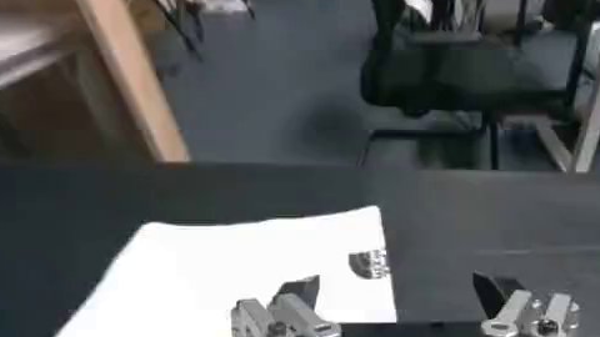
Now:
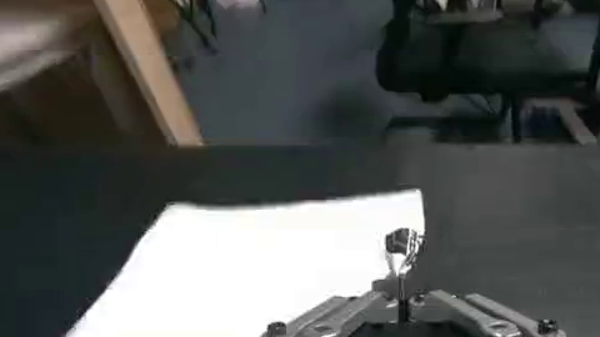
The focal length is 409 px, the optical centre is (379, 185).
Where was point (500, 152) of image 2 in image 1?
[459, 179]
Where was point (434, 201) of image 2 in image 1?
[394, 224]
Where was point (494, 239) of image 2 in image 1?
[445, 260]
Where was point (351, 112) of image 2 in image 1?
[335, 124]
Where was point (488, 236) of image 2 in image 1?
[440, 258]
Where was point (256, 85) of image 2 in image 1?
[241, 93]
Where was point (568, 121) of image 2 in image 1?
[544, 138]
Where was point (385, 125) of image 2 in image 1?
[368, 137]
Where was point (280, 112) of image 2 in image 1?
[264, 122]
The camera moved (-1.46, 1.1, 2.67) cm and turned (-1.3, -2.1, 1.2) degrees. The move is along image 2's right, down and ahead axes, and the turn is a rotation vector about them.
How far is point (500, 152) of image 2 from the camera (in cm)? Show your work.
In image 1: (459, 179)
Lens distortion: small
Without the rotation = (459, 179) rotated by (1.3, 2.1, -1.2) degrees = (474, 168)
Disparity in x = 474 − 500 = -26 px
Pixels from centre = 474 − 379 = 95 px
Depth = (focal length × move right − pixels from centre × move ahead) / disparity = (409 × (-1.46) − 95 × 2.67) / (-26) = (-597.14 − 253.65) / (-26) = -850.79 / (-26) = 32.7 cm
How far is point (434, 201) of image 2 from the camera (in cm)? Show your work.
In image 1: (394, 224)
Lens distortion: small
Without the rotation = (394, 224) rotated by (1.3, 2.1, -1.2) degrees = (410, 214)
Disparity in x = 410 − 434 = -24 px
Pixels from centre = 410 − 379 = 31 px
Depth = (focal length × move right − pixels from centre × move ahead) / disparity = (409 × (-1.46) − 31 × 2.67) / (-24) = (-597.14 − 82.77) / (-24) = -679.91 / (-24) = 28.3 cm
